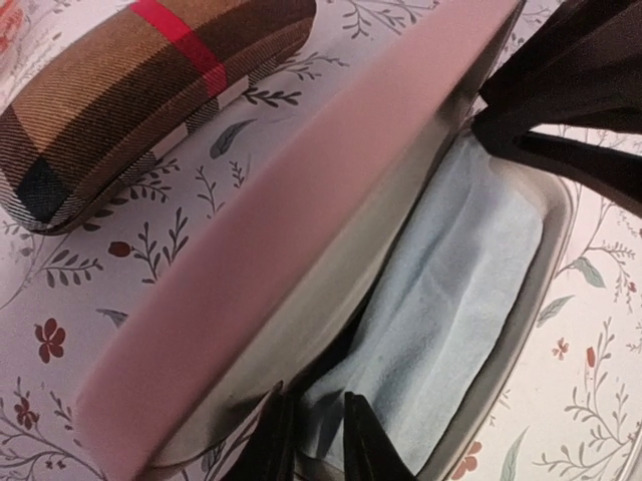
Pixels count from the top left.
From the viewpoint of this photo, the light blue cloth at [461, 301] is 118 mm away.
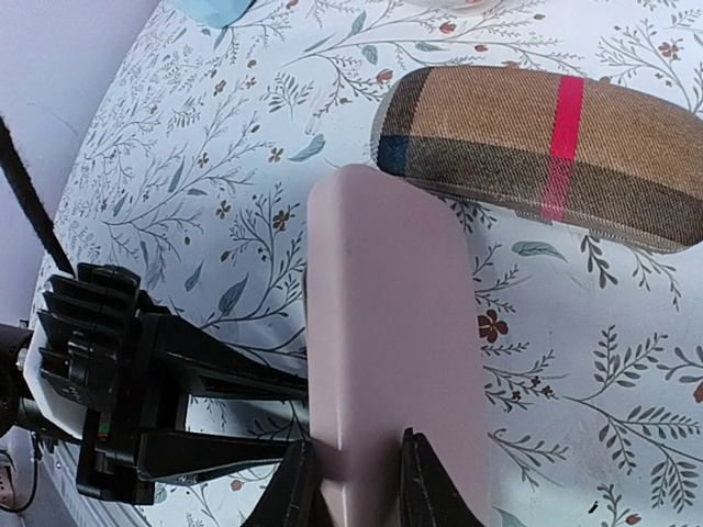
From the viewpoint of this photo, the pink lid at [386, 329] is 102 mm away.
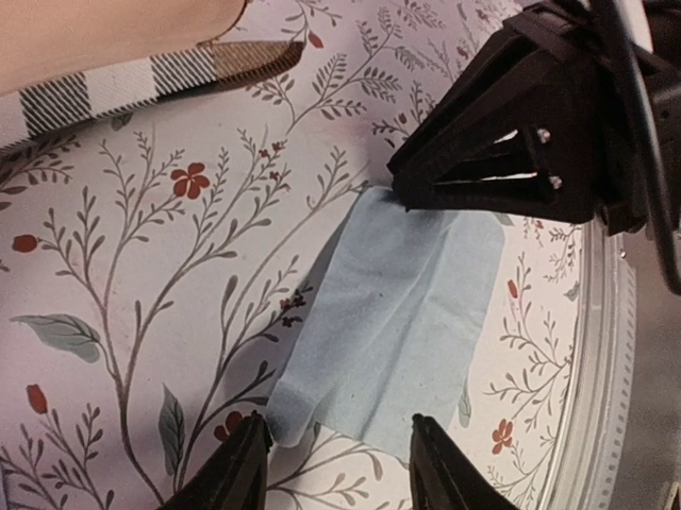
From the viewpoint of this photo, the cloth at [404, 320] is 145 mm away.
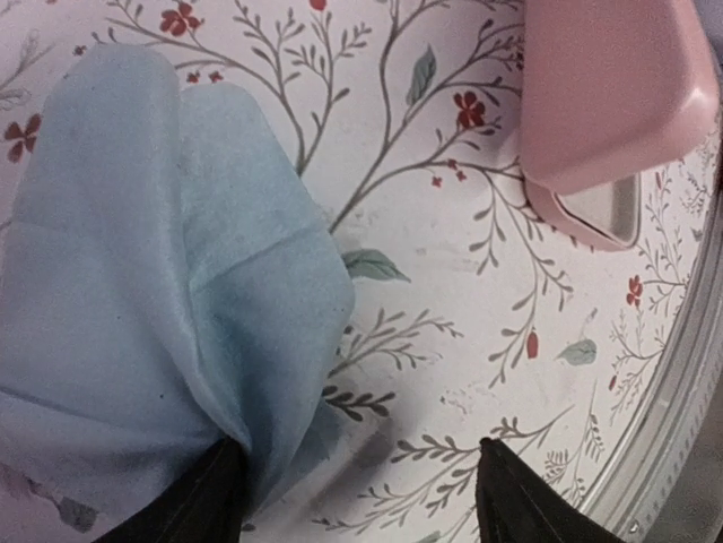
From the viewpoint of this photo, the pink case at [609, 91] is 75 mm away.
